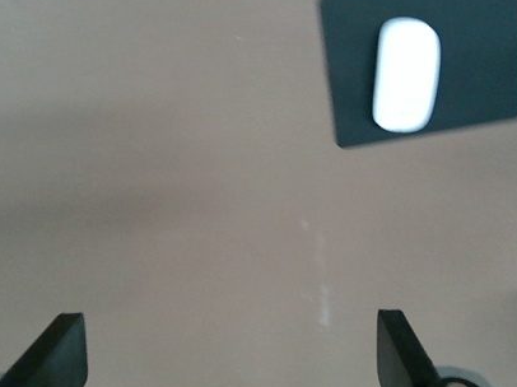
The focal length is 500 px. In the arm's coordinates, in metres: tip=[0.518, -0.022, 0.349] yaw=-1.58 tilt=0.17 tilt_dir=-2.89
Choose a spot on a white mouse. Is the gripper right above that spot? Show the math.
White mouse: pixel (406, 78)
Where the gripper would land: (239, 106)
Offset right in the picture ≈ 0.169 m
Offset up in the picture ≈ 0.029 m
Picture right, in the arm's axes = (cos(yaw), sin(yaw)) = (cos(-1.58), sin(-1.58)) = (-0.009, -1.000)
Picture up, in the arm's axes = (-sin(yaw), cos(yaw)) = (1.000, -0.009)
Move = offset right × picture right + offset up × picture up = 0.169 × (-0.009, -1.000) + 0.029 × (1.000, -0.009) = (0.027, -0.169) m
Target = tip + move = (0.518, -0.022) + (0.027, -0.169) = (0.545, -0.191) m
Distance to move = √(0.027² + (-0.169)²) = 0.171 m
Lined up (within 0.02 m)? 0.171 ≥ 0.02, so no
